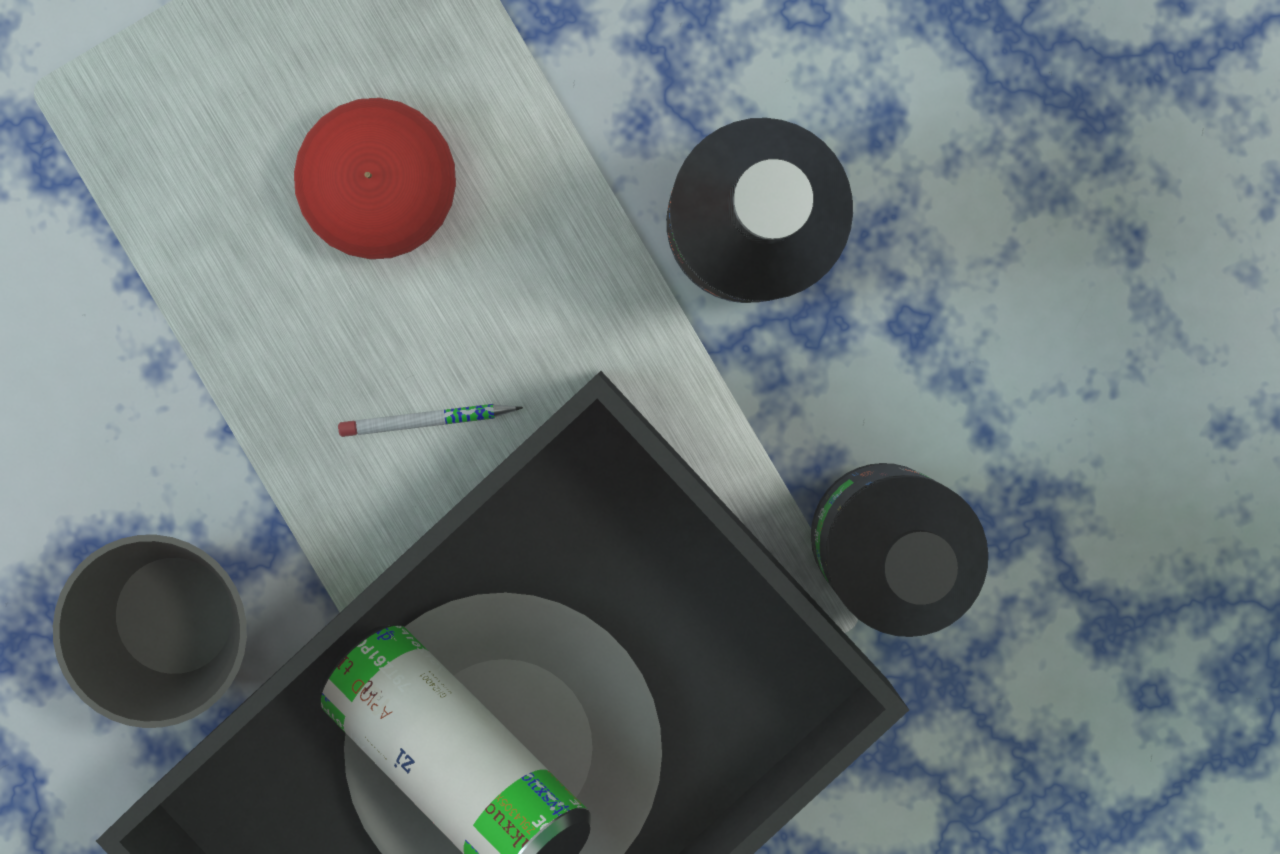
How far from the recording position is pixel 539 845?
1.433 m

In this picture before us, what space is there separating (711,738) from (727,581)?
7.5 cm

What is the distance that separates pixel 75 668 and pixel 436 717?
166mm

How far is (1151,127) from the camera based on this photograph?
5.063 ft

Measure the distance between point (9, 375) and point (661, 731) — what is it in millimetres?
351

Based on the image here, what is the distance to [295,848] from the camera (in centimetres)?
154.8

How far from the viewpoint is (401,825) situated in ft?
5.033

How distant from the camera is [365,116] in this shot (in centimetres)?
148.1

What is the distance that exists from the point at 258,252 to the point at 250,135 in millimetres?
55

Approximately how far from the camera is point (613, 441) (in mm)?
1542

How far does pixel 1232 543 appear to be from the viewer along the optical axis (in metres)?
1.550

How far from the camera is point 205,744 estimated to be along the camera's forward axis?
1429 mm

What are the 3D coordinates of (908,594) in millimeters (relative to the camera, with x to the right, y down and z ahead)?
(110, 69, 1342)

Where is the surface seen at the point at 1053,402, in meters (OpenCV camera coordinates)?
(0.196, -0.012, 1.547)

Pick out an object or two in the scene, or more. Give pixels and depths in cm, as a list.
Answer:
- cup (149, 631): 154.6 cm
- pen (423, 419): 153.7 cm
